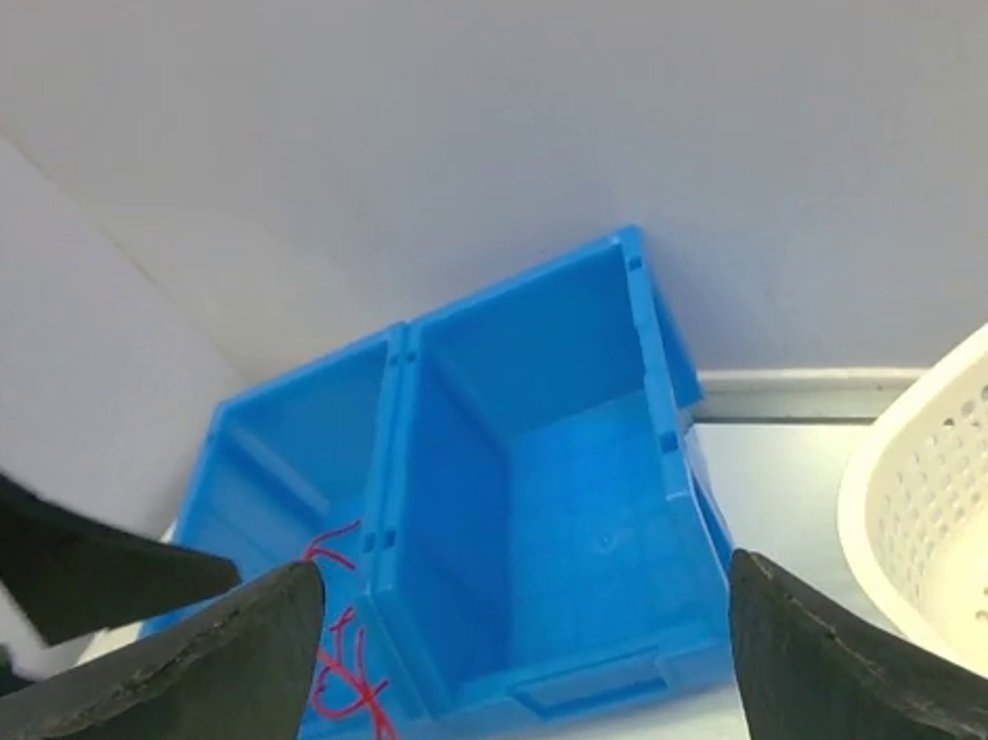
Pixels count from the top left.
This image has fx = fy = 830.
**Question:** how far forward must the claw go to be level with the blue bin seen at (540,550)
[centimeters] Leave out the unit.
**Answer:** 19.9

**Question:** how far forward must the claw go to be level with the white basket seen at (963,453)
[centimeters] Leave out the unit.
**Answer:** 14.7

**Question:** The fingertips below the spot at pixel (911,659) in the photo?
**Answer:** no

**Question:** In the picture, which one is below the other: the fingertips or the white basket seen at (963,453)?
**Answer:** the fingertips

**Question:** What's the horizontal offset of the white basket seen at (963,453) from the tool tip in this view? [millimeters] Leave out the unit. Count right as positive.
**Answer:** 180

